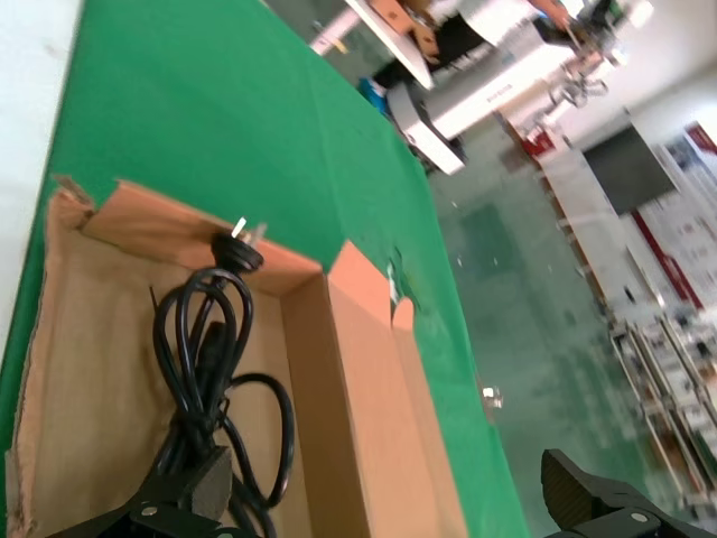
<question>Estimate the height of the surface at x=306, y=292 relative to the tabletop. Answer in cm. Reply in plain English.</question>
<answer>Its height is 3.1 centimeters.</answer>
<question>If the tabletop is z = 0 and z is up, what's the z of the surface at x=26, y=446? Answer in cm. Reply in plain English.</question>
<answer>Its height is 4.5 centimeters.</answer>
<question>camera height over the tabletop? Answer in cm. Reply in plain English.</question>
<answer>It's 25.9 centimeters up.</answer>
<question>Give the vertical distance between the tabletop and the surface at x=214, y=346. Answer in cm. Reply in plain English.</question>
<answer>Its height is 3.3 centimeters.</answer>
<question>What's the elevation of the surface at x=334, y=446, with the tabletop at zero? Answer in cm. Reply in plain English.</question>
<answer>Its height is 3.3 centimeters.</answer>
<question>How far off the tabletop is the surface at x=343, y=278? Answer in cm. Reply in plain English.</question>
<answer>Its height is 4.7 centimeters.</answer>
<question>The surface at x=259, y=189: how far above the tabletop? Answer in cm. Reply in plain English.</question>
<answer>Its height is 0.0 centimeters.</answer>
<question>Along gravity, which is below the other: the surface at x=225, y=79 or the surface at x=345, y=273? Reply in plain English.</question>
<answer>The surface at x=225, y=79 is lower.</answer>
